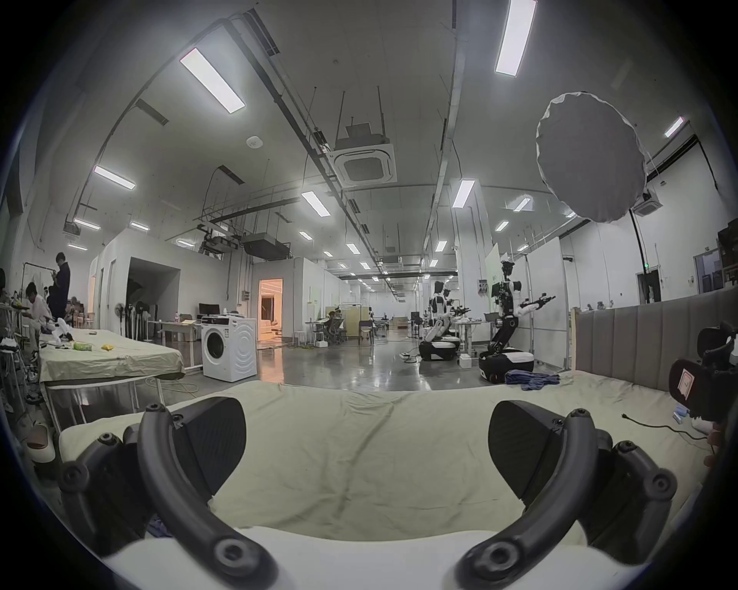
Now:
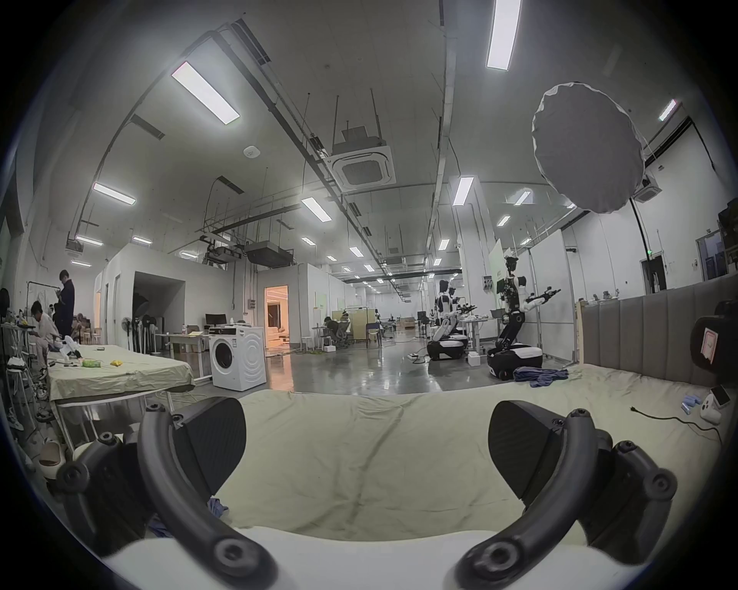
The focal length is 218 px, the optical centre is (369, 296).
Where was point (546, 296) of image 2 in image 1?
[540, 302]
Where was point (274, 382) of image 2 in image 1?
[265, 374]
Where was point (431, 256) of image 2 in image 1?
[428, 257]
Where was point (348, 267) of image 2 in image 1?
[344, 264]
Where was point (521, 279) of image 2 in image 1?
[517, 284]
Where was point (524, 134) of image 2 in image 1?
[528, 140]
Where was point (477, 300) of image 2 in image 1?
[472, 303]
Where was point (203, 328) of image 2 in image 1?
[196, 317]
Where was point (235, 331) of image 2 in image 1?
[228, 321]
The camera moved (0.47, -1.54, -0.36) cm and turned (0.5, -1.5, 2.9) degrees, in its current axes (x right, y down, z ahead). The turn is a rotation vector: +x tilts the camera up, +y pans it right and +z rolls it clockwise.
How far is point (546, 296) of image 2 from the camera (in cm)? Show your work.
Same point in image 1: (540, 302)
Lens distortion: too large to triangulate
Estimated depth ~ 211.1 cm
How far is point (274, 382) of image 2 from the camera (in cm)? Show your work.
Same point in image 1: (265, 374)
Lens distortion: too large to triangulate
Estimated depth ~ 311.0 cm
